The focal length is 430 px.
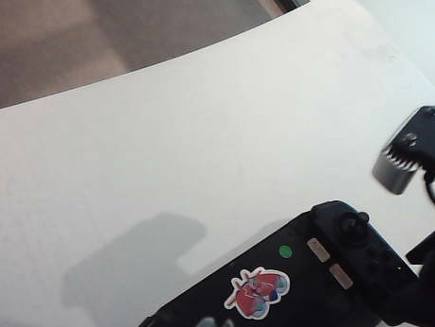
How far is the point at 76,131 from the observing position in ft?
1.147

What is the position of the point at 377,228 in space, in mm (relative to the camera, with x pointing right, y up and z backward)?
(149, -61, -387)

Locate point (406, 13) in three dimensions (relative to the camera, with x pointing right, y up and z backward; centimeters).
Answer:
(58.7, 46.7, -129.8)

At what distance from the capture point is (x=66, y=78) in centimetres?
138.5

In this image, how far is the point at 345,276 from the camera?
314mm

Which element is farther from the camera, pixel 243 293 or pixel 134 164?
pixel 134 164

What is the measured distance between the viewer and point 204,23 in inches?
65.46

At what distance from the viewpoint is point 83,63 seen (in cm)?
142.7

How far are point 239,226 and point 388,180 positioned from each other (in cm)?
13.3

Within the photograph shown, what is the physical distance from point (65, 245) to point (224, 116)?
0.175 meters

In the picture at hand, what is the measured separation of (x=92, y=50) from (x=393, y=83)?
3.848 feet

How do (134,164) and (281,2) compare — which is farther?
(281,2)

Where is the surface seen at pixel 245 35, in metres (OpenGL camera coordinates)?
(0.030, 0.137, -0.459)

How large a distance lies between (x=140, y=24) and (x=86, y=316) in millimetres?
1424

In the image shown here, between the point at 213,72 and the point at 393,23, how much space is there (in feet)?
3.765

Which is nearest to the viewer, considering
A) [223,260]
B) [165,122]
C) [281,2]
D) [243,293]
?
[243,293]

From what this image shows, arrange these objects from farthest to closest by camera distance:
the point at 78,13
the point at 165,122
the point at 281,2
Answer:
the point at 281,2, the point at 78,13, the point at 165,122

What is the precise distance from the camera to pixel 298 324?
0.288 meters

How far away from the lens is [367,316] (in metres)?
0.317

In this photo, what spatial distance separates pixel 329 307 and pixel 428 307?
0.228 feet

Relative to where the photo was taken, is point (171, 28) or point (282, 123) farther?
point (171, 28)

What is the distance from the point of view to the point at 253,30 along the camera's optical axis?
1.530ft

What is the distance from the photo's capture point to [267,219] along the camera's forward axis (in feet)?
1.178
